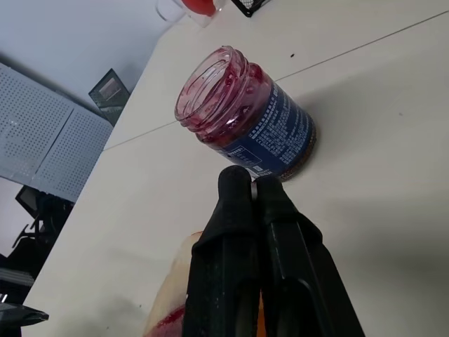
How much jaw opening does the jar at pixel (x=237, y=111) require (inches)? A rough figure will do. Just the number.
2
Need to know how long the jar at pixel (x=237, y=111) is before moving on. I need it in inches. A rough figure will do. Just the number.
4
